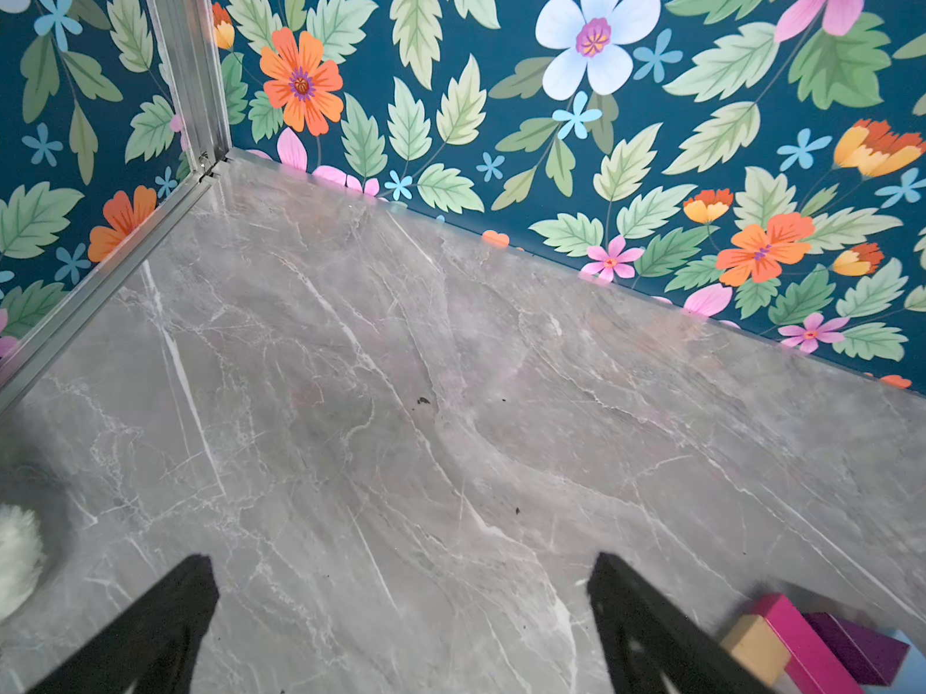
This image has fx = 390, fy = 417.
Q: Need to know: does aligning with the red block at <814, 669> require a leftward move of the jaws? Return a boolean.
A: False
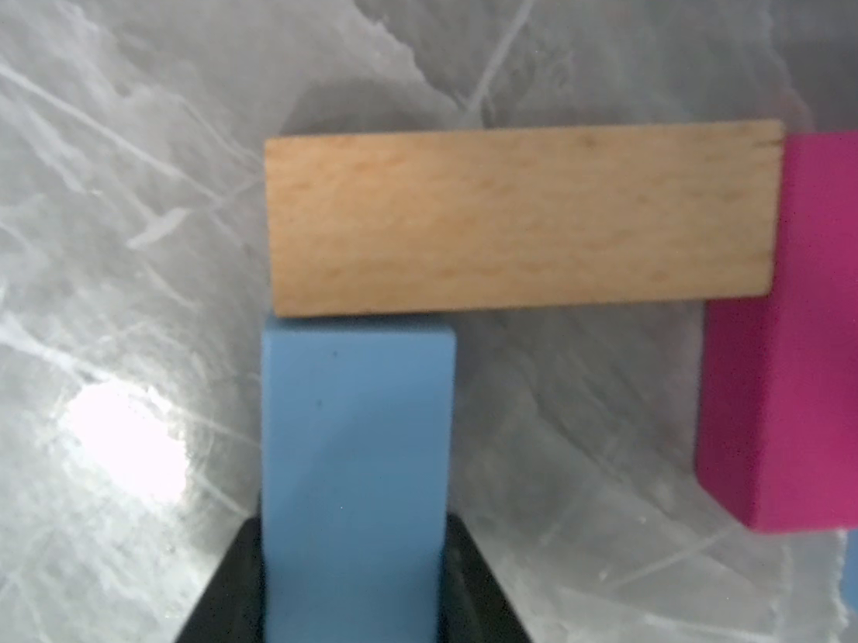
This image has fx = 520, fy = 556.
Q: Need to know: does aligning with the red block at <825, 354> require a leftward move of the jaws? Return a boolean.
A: False
